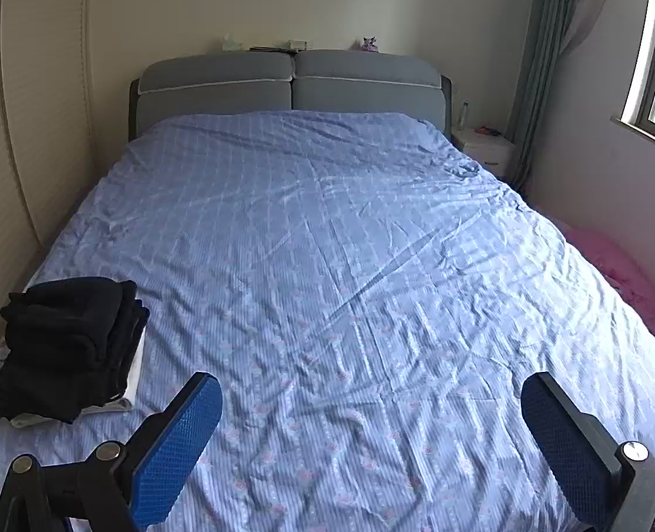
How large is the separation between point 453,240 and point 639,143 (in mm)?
1355

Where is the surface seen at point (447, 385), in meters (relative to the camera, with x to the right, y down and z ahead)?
(0.214, 0.218, 0.607)

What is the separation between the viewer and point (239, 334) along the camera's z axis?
67.8 centimetres

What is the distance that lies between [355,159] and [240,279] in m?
0.835

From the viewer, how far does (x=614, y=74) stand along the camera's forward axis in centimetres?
131.2

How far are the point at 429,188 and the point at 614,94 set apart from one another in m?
1.350

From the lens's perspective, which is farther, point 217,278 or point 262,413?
point 217,278

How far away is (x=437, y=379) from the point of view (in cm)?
61.9

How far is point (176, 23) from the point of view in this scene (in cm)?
170.8

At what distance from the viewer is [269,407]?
0.562 m

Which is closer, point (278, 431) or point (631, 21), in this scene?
point (278, 431)

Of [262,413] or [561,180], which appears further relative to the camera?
[561,180]

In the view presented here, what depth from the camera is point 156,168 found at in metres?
1.339

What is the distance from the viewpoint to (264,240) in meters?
0.927

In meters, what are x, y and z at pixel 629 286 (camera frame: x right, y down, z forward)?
(1.413, 0.093, 1.265)

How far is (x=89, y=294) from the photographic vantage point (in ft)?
1.759

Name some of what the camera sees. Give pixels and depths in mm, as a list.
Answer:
- grey headboard [288, 87]: 1820 mm
- bed [351, 286]: 804 mm

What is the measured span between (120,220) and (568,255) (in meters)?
1.439
